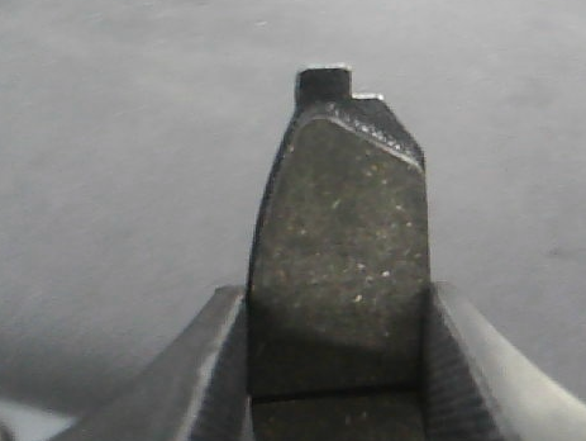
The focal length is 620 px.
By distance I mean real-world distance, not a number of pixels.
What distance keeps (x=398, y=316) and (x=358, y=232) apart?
0.059 ft

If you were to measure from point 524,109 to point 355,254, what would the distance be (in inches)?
20.62

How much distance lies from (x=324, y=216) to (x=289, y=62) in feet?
1.847

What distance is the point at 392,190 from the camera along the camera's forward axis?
120 millimetres

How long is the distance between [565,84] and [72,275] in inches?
19.42

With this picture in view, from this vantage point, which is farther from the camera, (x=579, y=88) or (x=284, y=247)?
(x=579, y=88)

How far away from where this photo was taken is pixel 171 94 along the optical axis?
61.5 cm

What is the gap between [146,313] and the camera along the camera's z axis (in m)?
0.425

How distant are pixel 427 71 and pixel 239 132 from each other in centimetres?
21.6

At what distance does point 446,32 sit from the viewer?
70.8cm

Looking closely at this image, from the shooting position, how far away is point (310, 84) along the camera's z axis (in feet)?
0.416

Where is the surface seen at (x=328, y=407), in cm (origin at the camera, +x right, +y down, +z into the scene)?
(0.7, 3.6, 12.4)

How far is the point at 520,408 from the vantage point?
0.080 metres

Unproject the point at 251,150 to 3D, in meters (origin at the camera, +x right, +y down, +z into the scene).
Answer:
(-0.037, -0.062, 0.549)

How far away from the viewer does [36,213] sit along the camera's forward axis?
0.498 meters

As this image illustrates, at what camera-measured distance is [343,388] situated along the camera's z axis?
0.406 ft

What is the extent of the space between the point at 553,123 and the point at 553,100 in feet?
0.137

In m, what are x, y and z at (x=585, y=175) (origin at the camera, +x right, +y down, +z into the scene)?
(0.245, -0.037, 0.512)

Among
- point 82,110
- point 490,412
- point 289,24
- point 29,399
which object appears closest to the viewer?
point 490,412

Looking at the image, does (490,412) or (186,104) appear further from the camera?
(186,104)

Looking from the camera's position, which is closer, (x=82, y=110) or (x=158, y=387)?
(x=158, y=387)

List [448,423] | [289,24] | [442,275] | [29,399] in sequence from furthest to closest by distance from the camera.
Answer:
[289,24] > [442,275] > [29,399] > [448,423]

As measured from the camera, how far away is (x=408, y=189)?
0.120 metres
